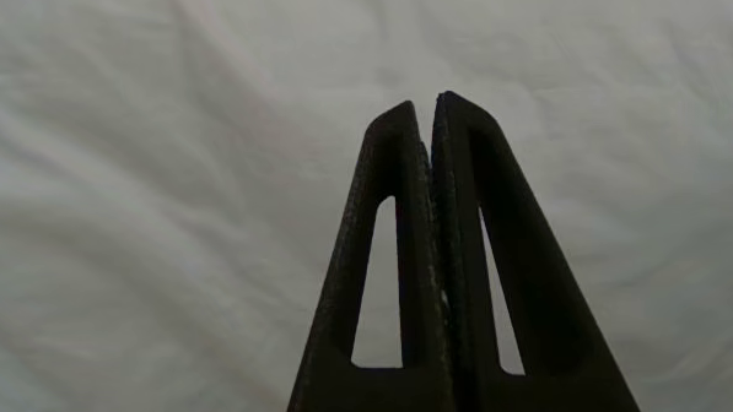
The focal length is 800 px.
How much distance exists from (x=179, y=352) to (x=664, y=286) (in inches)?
11.29

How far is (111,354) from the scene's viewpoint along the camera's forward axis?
48.9 centimetres

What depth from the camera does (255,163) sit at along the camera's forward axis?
435 millimetres

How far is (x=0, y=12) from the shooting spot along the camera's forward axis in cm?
42.2

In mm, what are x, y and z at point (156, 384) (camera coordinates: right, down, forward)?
(-130, 110, 504)

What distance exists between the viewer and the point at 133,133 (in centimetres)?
43.6

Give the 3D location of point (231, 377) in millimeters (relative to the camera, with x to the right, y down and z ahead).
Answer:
(-83, 104, 501)

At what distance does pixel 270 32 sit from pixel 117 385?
0.240m

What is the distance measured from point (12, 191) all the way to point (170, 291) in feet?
0.337

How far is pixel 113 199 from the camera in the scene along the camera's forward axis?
447mm

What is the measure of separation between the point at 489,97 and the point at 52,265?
0.262 m

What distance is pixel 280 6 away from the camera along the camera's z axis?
0.425 m

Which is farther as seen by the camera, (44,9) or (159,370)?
(159,370)

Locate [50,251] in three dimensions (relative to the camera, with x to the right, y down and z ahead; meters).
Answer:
(-0.178, 0.026, 0.454)

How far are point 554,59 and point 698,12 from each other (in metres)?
0.079

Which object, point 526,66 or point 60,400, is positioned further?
point 60,400

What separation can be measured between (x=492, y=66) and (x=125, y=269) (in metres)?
0.235

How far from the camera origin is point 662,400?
50.7 cm

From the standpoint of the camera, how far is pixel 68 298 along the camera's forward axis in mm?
469

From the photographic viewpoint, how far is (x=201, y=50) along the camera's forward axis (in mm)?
420
